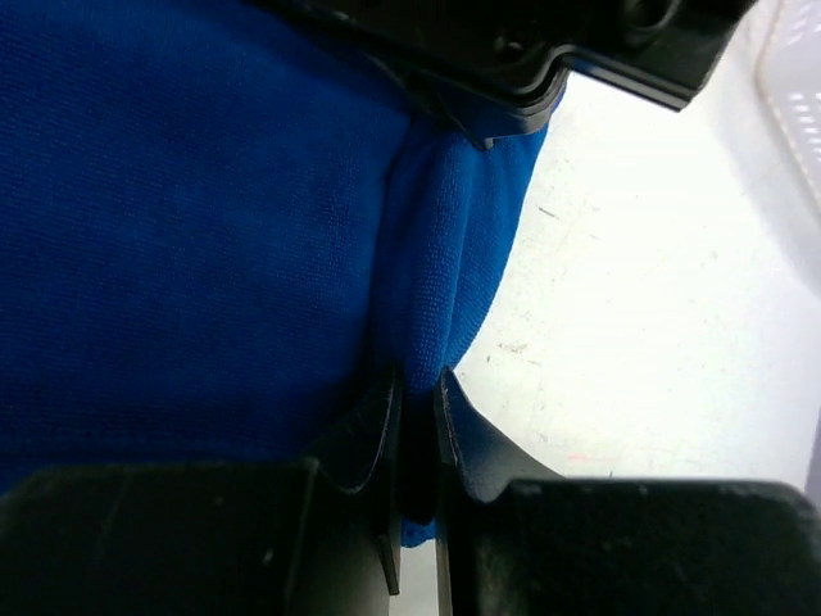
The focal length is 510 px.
For the shortest reach from an image edge to the blue towel at (x=240, y=227), should the arm enter from the right or left edge?
left
Is the blue towel at (x=240, y=227) more or less of a hazard to an arm working on the right side of the view than to one on the left?
less
If you counted objects on each side of the photo's vertical midline, which side's count, right or left, would include the white perforated basket at (x=790, y=58)?
right
